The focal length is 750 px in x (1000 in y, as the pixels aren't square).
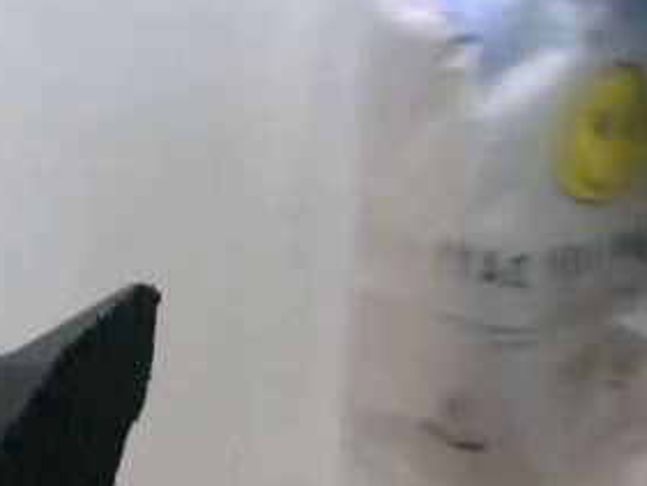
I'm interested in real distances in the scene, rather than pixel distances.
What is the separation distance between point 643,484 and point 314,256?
0.317 metres

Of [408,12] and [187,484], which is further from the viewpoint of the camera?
[187,484]

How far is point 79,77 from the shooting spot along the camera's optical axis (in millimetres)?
412

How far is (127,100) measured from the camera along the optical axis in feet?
1.375

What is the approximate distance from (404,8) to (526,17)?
0.193 feet

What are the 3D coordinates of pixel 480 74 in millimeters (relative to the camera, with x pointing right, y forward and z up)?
(77, 364, 61)

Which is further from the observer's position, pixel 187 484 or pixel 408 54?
pixel 187 484

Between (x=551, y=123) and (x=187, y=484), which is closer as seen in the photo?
(x=551, y=123)

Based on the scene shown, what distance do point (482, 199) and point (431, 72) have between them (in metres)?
0.053

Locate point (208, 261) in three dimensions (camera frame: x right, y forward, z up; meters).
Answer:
(-0.068, 0.461, -0.009)

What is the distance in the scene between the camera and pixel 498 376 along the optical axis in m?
0.390

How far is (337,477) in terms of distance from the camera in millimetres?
539

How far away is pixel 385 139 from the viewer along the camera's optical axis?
38.6cm

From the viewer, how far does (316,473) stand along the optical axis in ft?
1.752

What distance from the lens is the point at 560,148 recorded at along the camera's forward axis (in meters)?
0.377

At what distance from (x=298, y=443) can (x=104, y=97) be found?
0.218m

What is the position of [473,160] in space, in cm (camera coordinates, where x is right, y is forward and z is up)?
(7.6, 37.1, 3.1)

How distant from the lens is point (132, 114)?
1.383 ft

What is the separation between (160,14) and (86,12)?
0.120 feet

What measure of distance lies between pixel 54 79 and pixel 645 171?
0.330 m

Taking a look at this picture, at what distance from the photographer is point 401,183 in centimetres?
38.6
